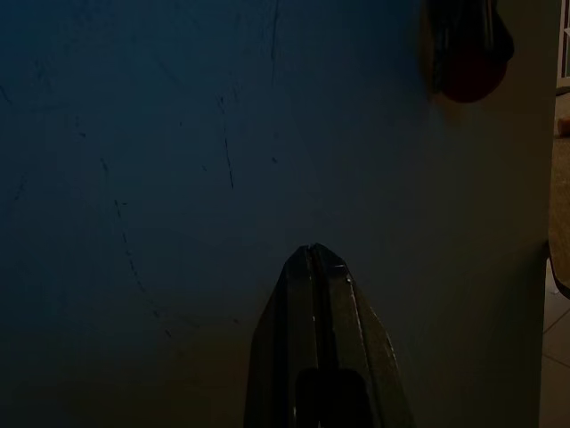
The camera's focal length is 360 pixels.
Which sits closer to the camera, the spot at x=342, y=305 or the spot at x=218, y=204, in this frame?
spot at x=342, y=305
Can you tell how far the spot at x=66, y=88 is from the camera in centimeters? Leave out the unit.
11.9
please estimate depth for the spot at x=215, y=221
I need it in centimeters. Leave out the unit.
15.1
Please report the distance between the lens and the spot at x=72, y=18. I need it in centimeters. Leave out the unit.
11.7
